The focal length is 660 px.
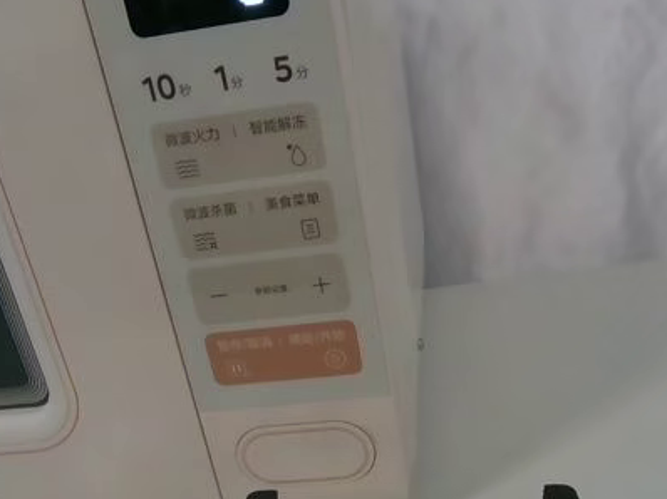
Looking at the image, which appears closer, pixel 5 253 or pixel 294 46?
pixel 294 46

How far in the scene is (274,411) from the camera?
259 mm

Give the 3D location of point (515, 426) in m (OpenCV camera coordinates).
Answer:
(0.093, 0.091, 0.328)

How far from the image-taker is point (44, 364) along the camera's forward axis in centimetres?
27.0

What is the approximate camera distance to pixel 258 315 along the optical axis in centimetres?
24.6

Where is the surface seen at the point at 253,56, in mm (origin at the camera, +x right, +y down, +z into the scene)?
(-25, -62, 217)

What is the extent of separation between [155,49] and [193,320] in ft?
0.32

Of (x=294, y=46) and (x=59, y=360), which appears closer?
(x=294, y=46)

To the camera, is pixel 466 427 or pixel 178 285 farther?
pixel 466 427

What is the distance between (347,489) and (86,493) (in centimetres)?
11.6

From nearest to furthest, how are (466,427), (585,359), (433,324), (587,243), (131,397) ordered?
(131,397), (466,427), (585,359), (433,324), (587,243)

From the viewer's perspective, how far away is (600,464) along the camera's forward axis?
288mm

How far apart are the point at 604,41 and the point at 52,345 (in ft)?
1.54

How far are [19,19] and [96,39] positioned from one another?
0.085 ft

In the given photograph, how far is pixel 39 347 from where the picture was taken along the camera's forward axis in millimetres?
268

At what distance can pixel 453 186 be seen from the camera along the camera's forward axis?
0.57 metres

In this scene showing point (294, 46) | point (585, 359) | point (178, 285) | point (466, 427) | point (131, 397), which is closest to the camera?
point (294, 46)

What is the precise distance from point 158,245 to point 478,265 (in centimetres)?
39.5

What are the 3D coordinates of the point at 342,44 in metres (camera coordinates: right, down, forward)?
(0.003, -0.065, 0.214)

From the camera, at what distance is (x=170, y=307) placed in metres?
0.25

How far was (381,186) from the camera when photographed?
0.825 feet

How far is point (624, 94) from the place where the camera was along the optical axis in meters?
0.54

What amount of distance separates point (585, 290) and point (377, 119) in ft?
0.91
